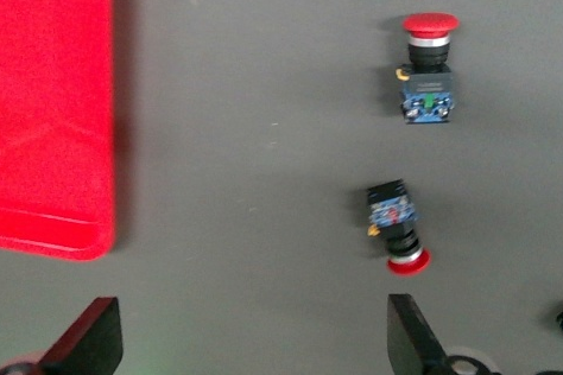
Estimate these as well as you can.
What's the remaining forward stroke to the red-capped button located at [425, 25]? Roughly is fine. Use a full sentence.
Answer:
The red-capped button located at [425, 25] lies ahead of the gripper tips, along the gripper axis, by 17 cm.
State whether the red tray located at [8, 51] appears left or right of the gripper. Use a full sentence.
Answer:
Relative to my fingers, the red tray is on my left.
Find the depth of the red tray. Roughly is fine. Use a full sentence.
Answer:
The camera is separated from the red tray by 38 cm.
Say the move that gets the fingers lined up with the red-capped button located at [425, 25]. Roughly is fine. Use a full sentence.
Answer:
The horizontal and vertical correction to target the red-capped button located at [425, 25] is 11 cm right and 14 cm up.
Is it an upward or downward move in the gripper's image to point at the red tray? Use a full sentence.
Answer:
In my own camera frame, to point at the red tray I have to go up.
